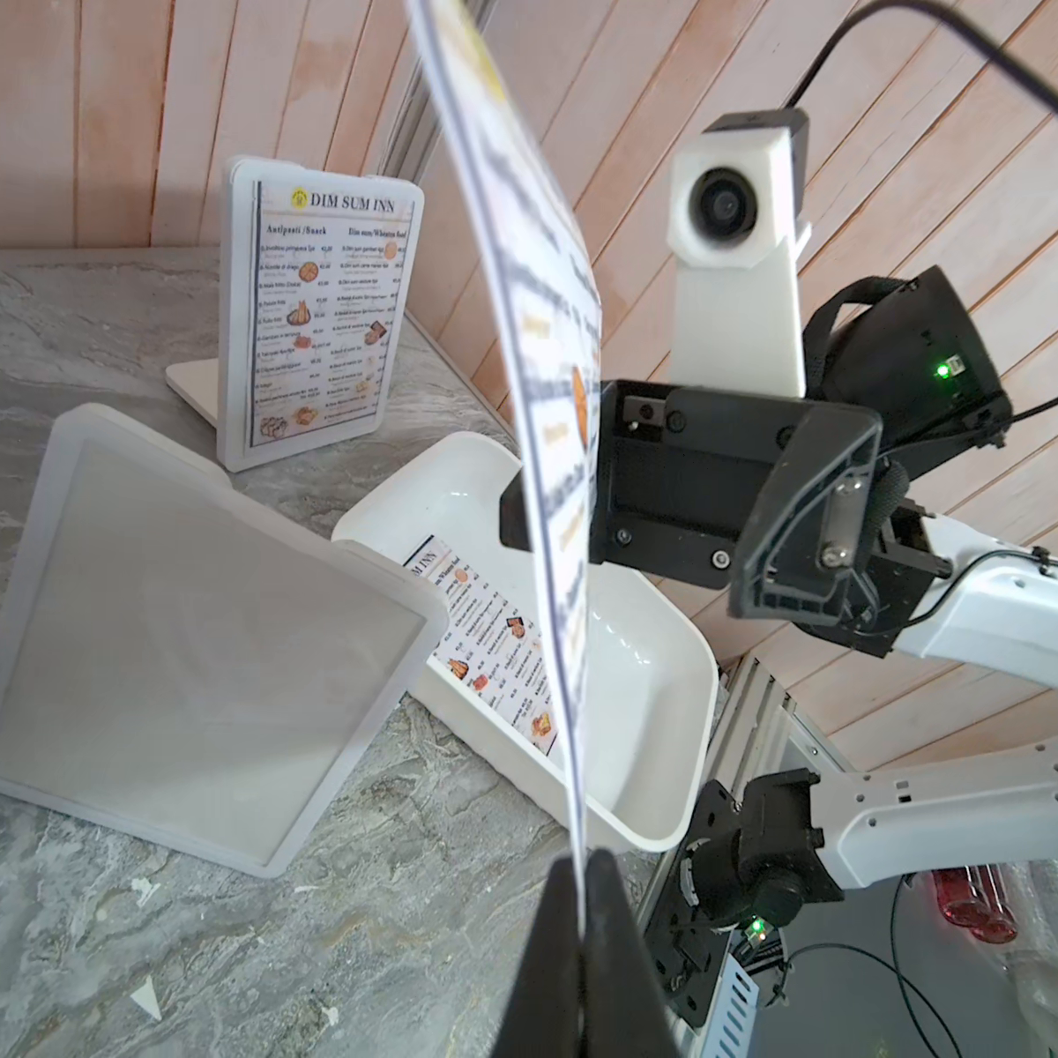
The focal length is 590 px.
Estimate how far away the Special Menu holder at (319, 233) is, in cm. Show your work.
True size: about 21.5 cm
Opposite edges: (259, 464), (323, 172)
Size in the image = sqrt((323 - 259)^2 + (464 - 172)^2) = 299 px
Distance from the camera = focal length * true size / size in the image = 590 * 21.5 / 299 = 42.4 cm
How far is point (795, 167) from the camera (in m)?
0.171
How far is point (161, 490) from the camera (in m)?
0.237
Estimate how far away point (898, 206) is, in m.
0.555
